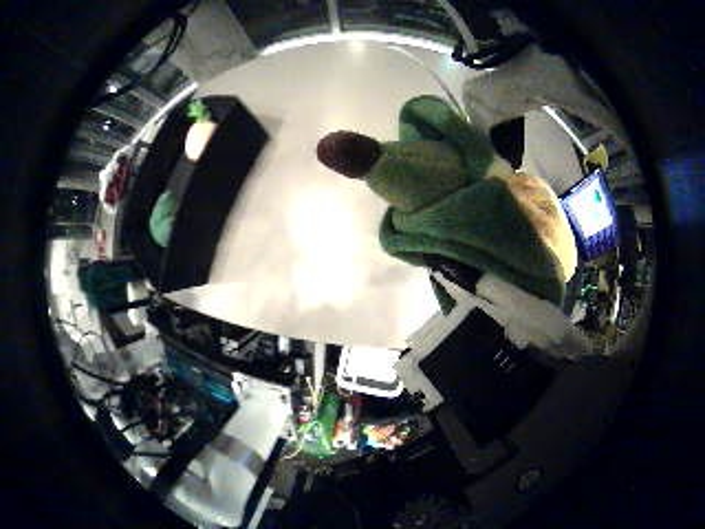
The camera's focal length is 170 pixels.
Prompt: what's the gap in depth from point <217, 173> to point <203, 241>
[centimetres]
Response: 4.1 centimeters.

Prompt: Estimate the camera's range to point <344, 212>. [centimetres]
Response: 30.0 centimeters.

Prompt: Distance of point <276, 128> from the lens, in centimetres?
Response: 30.3 centimeters.

